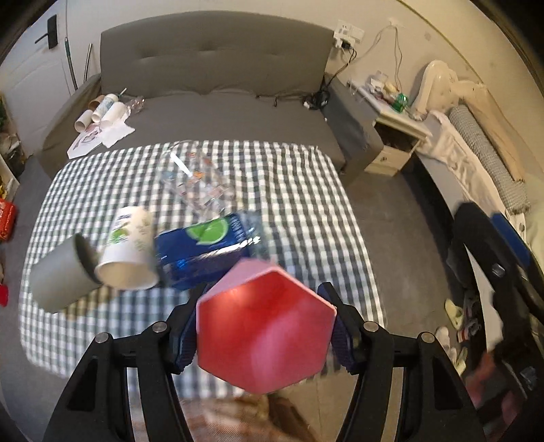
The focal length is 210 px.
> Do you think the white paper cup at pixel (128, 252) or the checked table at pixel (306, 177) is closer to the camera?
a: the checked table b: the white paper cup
b
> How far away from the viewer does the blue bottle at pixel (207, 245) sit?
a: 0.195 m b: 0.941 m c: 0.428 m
a
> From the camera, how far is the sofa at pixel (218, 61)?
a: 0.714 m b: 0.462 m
a
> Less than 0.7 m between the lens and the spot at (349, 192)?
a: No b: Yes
a
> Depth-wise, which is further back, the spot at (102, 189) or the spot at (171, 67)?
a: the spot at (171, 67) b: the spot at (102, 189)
a
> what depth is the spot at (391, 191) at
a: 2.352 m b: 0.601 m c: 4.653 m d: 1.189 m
d
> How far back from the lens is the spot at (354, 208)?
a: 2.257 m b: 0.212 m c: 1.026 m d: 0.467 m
c
